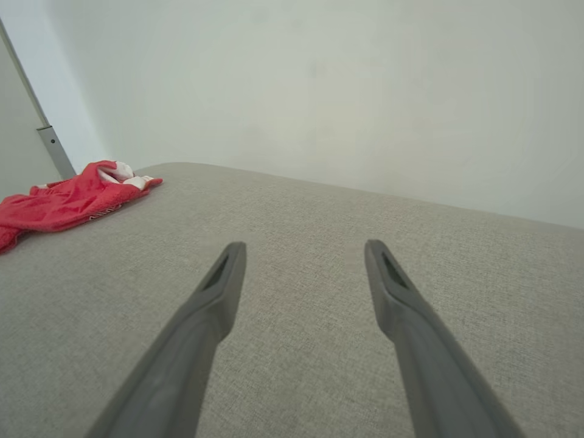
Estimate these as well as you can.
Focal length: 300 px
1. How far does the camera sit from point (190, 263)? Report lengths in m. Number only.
0.270
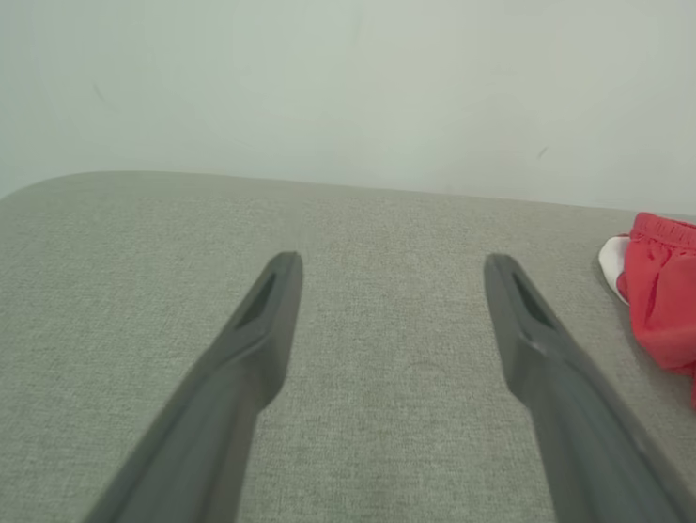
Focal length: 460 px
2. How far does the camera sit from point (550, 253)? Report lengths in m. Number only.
0.348
